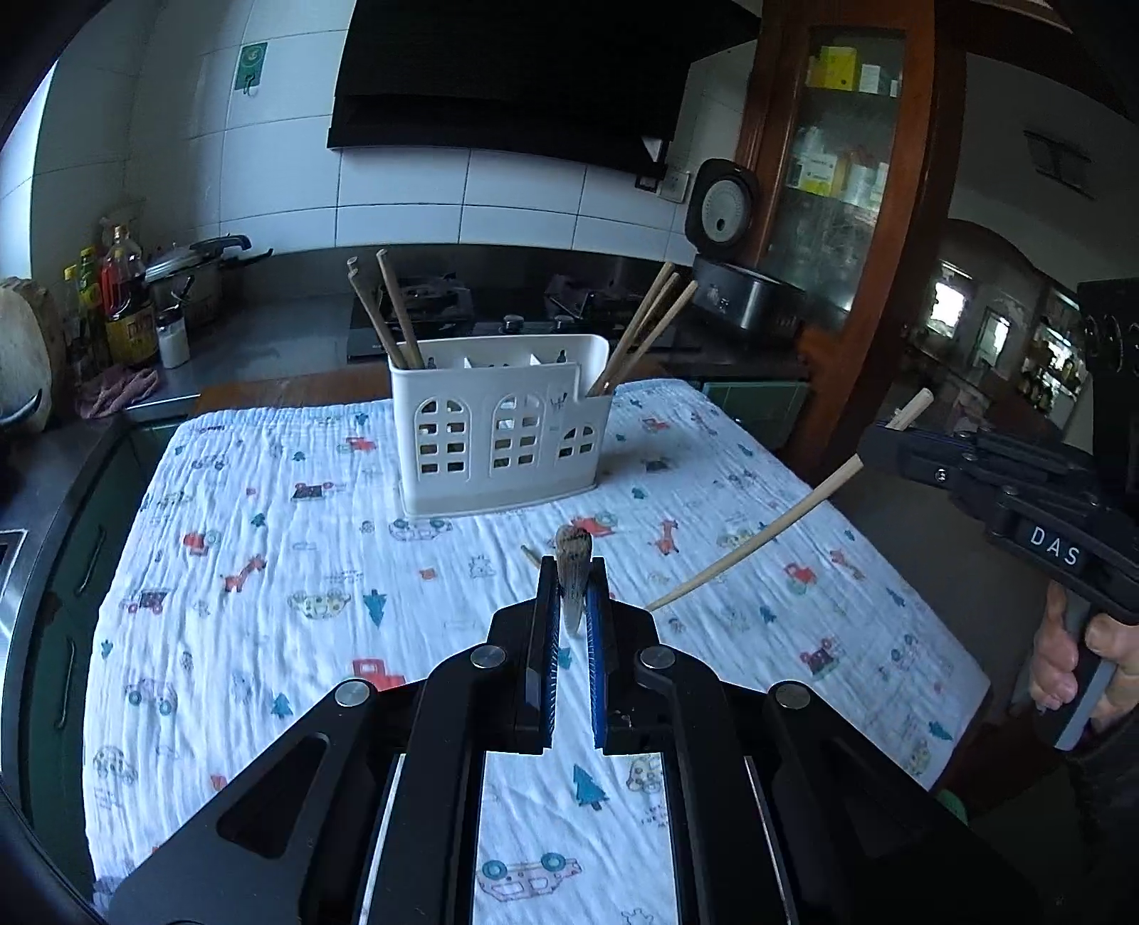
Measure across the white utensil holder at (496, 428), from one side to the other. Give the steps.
Actual size ≈ 15.6 cm
Opposite edges: (497, 336), (510, 507)
Size in pixels = sqrt((510 - 497)^2 + (507 - 336)^2) = 171 px
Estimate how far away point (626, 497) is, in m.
0.45
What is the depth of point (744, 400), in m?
0.98
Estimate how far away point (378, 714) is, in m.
0.06
